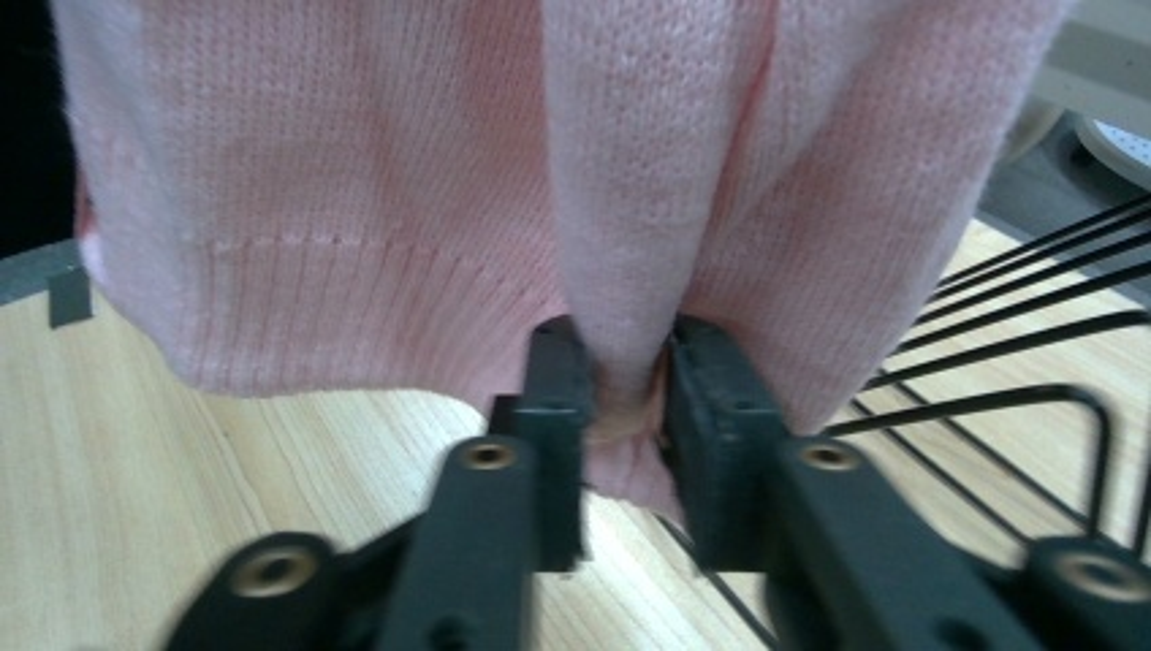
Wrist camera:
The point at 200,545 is 0.0 inches above the table.
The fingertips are 6.7 inches off the table.
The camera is 10.2 inches above the table.
